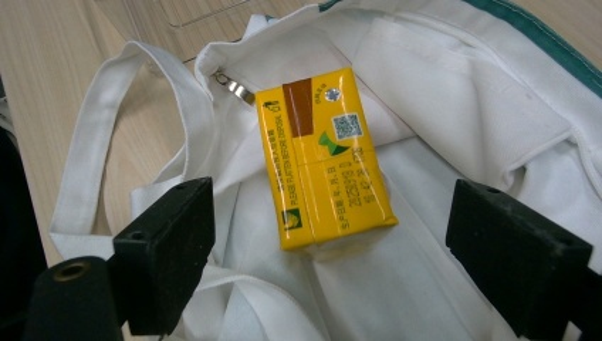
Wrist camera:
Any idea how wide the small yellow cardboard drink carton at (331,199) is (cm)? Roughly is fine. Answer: 4cm.
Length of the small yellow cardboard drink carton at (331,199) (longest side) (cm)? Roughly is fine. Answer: 6cm.
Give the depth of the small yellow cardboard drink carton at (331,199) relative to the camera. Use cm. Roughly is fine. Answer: 11cm.
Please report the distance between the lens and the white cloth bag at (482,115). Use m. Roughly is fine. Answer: 0.18m.
